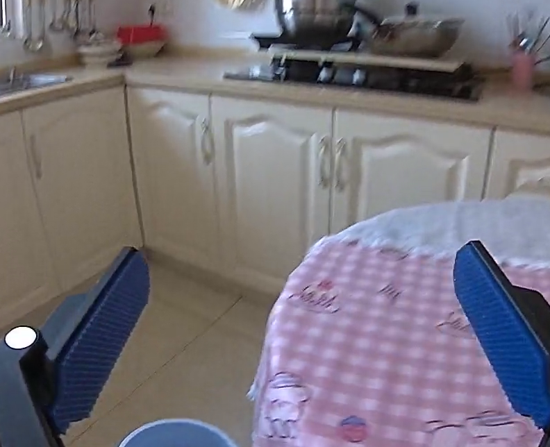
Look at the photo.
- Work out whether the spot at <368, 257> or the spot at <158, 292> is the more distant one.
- The spot at <158, 292>.
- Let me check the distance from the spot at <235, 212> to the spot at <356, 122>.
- 1.7 feet.
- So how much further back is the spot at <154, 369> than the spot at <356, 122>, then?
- 0.7 feet.
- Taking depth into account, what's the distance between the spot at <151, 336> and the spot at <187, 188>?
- 1.7 feet.
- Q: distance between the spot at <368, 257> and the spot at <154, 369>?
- 3.2 feet.
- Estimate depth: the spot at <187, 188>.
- 4.8 feet.
